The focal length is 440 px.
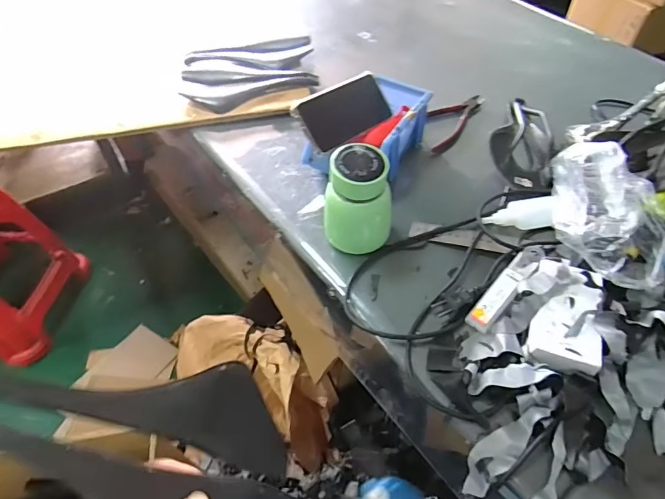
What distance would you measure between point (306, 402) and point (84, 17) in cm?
114.3

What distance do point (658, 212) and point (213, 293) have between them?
1.272 m

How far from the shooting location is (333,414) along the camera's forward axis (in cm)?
100.7

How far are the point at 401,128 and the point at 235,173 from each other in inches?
9.87

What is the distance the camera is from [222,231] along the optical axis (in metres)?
1.493

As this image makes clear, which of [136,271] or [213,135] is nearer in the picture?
[213,135]

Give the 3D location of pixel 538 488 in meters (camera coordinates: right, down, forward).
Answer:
(0.182, 0.211, 0.380)

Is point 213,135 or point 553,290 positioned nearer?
point 553,290

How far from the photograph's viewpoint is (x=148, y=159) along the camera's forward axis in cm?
178.5

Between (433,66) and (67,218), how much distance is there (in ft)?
4.810

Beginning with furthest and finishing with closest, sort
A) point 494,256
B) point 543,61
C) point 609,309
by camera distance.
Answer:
point 543,61 > point 494,256 > point 609,309

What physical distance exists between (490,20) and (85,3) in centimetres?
107.1

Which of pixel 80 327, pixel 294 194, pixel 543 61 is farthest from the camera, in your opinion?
pixel 80 327

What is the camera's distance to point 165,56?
120.1 cm

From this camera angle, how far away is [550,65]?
0.891 metres

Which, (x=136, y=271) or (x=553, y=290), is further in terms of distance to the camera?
(x=136, y=271)

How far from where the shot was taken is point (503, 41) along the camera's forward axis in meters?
0.982

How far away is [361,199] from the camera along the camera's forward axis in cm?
50.2

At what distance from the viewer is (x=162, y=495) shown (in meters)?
0.252

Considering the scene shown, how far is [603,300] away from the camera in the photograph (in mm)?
459

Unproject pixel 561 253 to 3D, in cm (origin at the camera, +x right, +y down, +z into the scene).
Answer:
(27.5, 0.5, 51.4)

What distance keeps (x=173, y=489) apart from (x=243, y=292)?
3.801ft

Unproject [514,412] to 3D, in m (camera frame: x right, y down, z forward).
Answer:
(0.178, 0.159, 0.421)
